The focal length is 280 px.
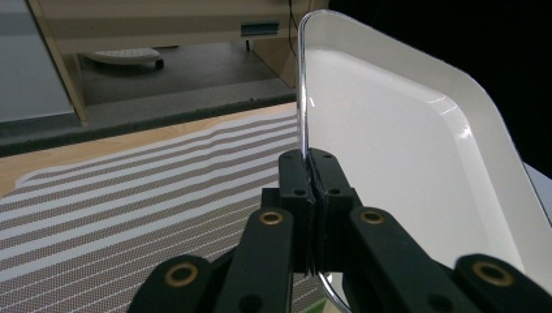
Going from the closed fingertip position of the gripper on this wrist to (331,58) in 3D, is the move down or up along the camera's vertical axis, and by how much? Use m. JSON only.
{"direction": "up", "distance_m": 0.082}

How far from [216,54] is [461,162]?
197.8cm

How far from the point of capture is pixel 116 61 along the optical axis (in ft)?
5.06

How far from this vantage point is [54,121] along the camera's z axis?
3.998ft

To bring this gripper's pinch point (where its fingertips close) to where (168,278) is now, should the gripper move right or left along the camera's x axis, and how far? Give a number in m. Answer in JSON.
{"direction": "left", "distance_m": 0.031}

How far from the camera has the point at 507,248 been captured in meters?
0.18

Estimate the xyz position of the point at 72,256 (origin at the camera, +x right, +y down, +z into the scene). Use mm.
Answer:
(-192, 94, 264)

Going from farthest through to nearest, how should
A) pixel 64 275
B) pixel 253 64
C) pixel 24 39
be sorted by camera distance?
1. pixel 253 64
2. pixel 24 39
3. pixel 64 275

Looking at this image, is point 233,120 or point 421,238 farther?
point 233,120

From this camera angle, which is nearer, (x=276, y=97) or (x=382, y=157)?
(x=382, y=157)

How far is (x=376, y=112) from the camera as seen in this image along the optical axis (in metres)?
0.20

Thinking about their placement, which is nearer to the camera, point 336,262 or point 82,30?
point 336,262

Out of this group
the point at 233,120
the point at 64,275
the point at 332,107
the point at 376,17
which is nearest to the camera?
the point at 332,107

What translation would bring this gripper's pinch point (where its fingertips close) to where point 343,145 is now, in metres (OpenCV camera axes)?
(0.032, -0.014, 0.063)

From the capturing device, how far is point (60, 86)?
1.15m

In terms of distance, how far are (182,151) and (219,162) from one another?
5.4cm

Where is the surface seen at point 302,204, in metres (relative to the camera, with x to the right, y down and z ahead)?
(0.007, 0.013, 0.078)

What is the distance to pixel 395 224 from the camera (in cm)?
6.8

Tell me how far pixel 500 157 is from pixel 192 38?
4.476ft

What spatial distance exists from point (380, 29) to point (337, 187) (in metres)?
1.48

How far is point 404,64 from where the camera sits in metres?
0.23

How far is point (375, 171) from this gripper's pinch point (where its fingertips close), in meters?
0.08

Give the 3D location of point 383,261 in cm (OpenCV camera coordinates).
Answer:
(2.1, 2.1, 5.6)

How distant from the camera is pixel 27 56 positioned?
103.2cm

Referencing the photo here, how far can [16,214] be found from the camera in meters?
0.29

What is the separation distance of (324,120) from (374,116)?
0.04m

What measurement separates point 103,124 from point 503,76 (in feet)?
5.32
